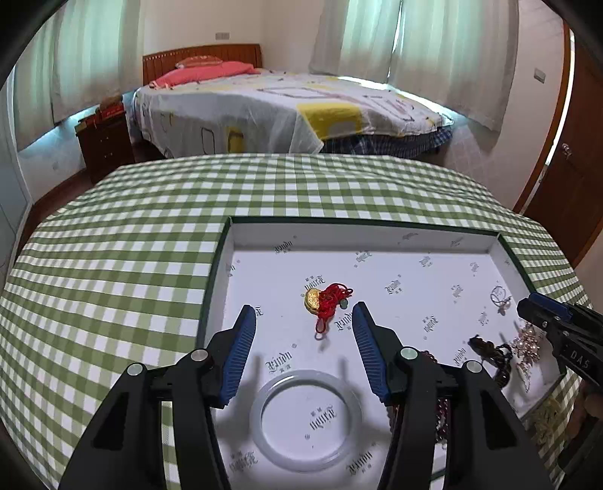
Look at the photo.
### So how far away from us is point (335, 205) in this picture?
10.9 inches or so.

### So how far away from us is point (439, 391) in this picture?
2.4 inches or so.

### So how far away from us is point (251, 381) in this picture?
5.2 inches or so.

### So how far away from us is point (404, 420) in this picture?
1.9 inches or so.

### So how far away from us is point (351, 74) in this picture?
55.0 inches or so.

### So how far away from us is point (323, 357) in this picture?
5.9 inches or so.

